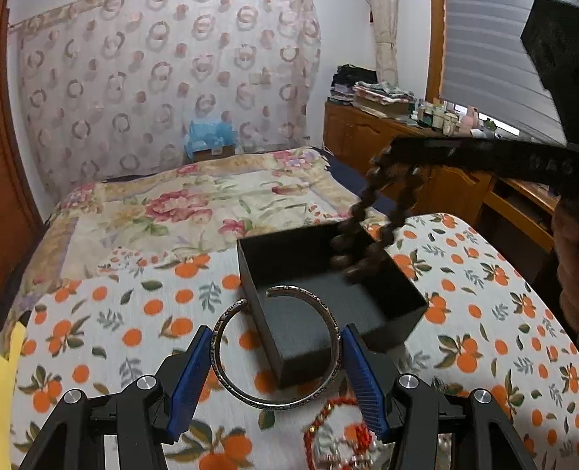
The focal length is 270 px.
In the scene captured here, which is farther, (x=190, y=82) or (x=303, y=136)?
(x=303, y=136)

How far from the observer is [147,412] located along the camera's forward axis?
0.183 feet

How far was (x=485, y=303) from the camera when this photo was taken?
0.865 ft

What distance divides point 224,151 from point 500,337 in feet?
6.165

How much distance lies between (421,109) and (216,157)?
59.00 inches

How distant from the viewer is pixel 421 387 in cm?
6.7

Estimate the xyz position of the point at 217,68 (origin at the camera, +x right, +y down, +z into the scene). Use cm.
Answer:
(-50.1, -123.4, 163.4)

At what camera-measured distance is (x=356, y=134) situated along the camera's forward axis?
1.883 m

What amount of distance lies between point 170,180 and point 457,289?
1227 millimetres

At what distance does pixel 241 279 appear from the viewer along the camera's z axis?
0.867 feet

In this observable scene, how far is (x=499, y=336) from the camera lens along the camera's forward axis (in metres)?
0.223

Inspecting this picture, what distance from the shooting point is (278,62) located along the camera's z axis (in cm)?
174.1

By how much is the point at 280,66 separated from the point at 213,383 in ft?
6.977

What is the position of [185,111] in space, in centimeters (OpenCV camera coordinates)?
(-74.8, -93.1, 171.5)

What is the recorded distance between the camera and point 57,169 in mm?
1401

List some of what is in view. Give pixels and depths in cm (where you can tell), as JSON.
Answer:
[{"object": "black box", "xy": [322, 280], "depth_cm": 28.4}, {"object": "orange-print cloth", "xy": [114, 315], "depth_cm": 22.5}, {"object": "open silver bangle", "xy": [276, 350]}]

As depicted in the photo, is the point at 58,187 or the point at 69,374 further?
the point at 58,187
